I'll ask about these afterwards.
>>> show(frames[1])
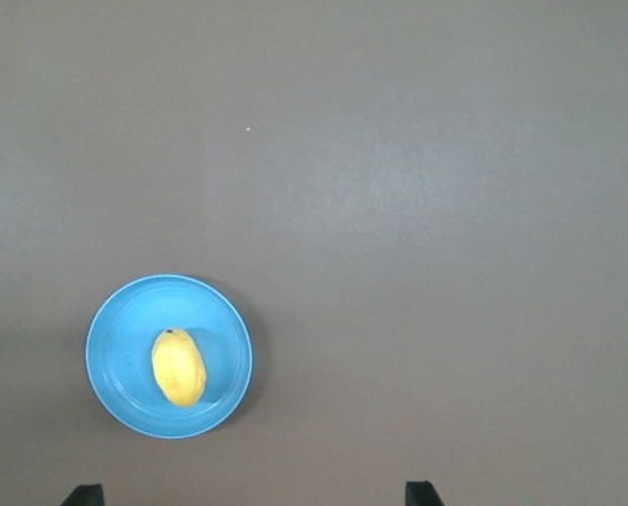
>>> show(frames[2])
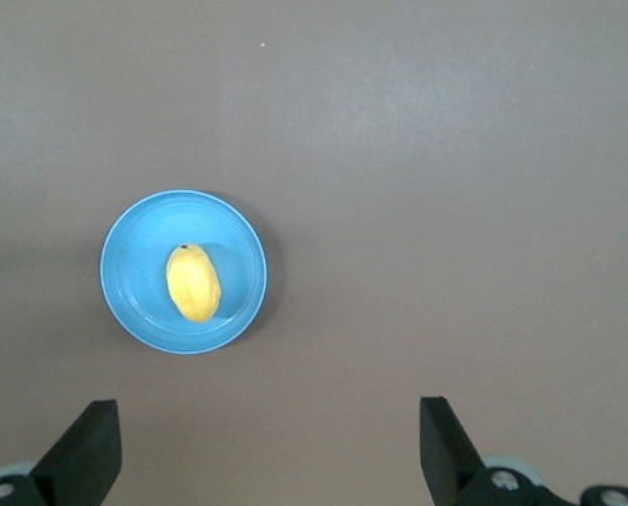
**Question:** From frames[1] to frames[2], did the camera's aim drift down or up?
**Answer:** down

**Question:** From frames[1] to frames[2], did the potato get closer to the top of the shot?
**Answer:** yes

